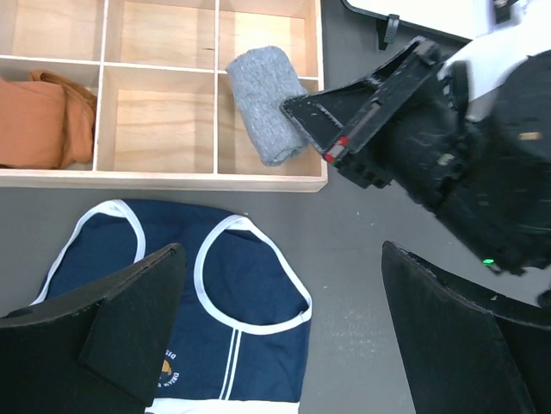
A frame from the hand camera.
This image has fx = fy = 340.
greater camera distance (the spot at (69,144), the spot at (417,89)) - The spot at (69,144)
greater camera distance (the spot at (184,116), the spot at (348,129)) - The spot at (184,116)
distance camera to the spot at (205,385) - 0.335 m
the spot at (205,84) → the spot at (205,385) length - 0.312 m
